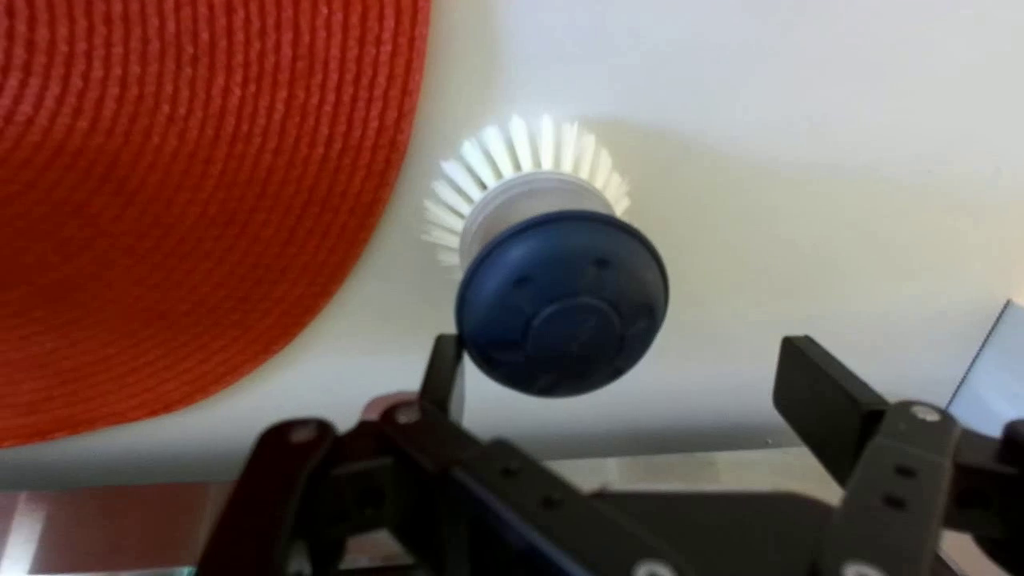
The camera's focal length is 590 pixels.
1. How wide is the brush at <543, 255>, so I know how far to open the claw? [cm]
Around 4.6 centimetres
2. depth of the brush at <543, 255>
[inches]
Around 5.5 inches
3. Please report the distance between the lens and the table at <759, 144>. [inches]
Around 8.4 inches
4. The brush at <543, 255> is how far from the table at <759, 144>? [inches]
Around 4.6 inches
